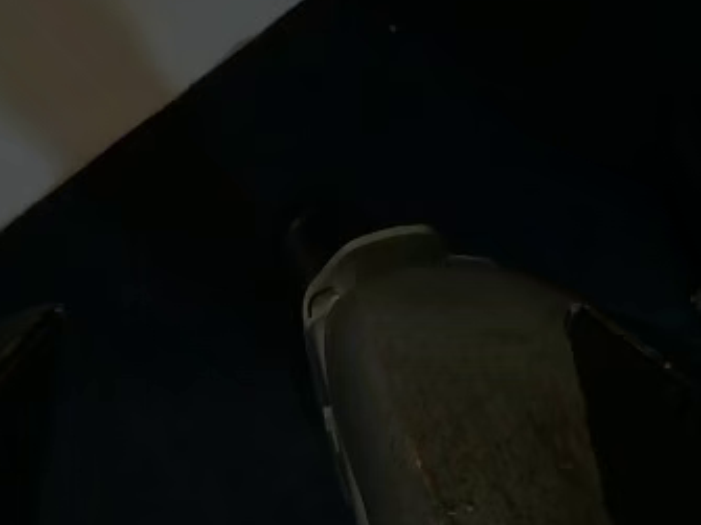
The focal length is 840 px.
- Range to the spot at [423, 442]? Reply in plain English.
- As far as I can tell, the spot at [423, 442] is 134 millimetres from the camera.
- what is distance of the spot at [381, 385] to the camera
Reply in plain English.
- From where the picture was taken, the spot at [381, 385] is about 154 millimetres away.
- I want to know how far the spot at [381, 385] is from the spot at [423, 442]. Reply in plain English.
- The 3D distance between the spot at [381, 385] and the spot at [423, 442] comes to 21 millimetres.
